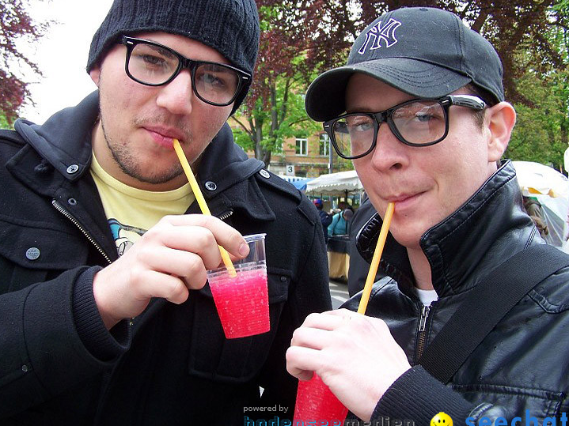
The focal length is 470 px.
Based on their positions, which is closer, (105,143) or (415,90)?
(415,90)

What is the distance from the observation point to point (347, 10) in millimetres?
7510

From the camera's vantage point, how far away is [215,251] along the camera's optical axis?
128 cm

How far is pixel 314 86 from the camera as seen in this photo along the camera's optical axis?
1693mm

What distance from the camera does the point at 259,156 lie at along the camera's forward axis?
818 inches

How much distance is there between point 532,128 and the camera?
71.9 ft

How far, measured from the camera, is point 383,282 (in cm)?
200

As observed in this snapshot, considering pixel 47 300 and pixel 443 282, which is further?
pixel 443 282

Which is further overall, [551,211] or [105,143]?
[551,211]

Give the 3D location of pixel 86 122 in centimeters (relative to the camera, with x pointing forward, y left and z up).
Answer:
(192, 82, 38)

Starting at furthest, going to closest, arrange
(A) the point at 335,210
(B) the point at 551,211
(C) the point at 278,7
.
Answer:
(A) the point at 335,210 > (B) the point at 551,211 > (C) the point at 278,7

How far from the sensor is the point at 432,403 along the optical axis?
1.09 m

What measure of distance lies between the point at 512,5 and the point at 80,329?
755cm

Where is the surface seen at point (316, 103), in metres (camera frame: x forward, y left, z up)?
(1.78, -0.12, 0.41)

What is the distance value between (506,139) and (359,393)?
3.25 feet

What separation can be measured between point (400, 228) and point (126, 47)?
45.8 inches

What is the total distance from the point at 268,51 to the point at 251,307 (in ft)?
28.7

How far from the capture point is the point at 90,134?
6.29 ft

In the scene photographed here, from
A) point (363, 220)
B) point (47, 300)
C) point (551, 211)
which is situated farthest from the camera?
point (551, 211)

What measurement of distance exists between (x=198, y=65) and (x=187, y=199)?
0.57 m

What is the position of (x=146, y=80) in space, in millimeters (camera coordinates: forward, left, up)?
(1673, 497, 480)

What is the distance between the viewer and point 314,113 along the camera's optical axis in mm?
1824

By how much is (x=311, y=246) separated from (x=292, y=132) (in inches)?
737
